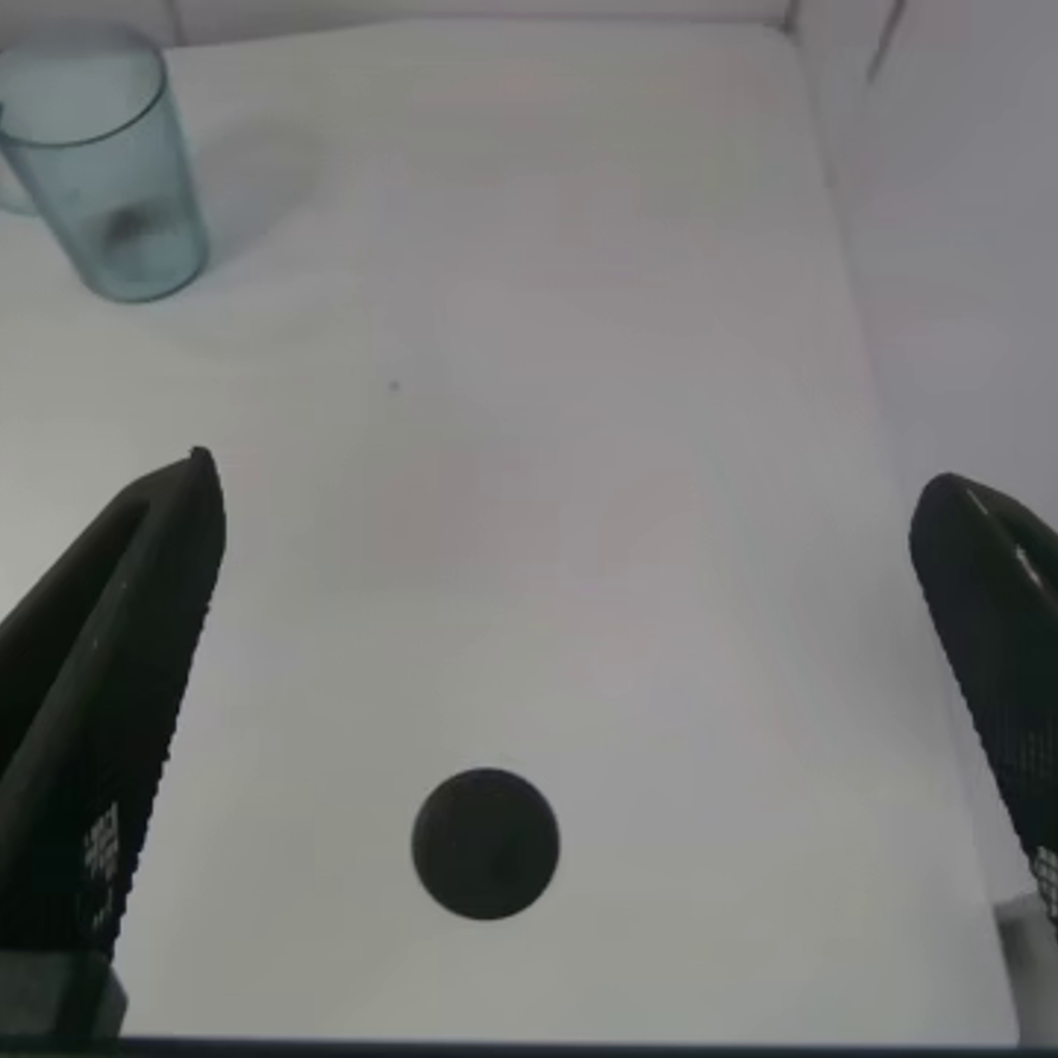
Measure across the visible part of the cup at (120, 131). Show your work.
Real span ~ 8.8 cm
Endpoints: (45, 222), (165, 78)
Apparent span = sqrt((165 - 45)**2 + (222 - 78)**2) = 187 px
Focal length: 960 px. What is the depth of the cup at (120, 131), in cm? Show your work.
Depth = focal length * real span / apparent span = 960 * 8.8 / 187 = 45.2 cm
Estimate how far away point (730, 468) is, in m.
0.464
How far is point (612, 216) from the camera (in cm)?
53.7
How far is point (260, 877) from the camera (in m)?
0.374
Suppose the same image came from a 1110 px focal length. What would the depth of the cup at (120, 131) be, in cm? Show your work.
Depth = focal length * real span / apparent span = 1110 * 8.8 / 187 = 52.2 cm
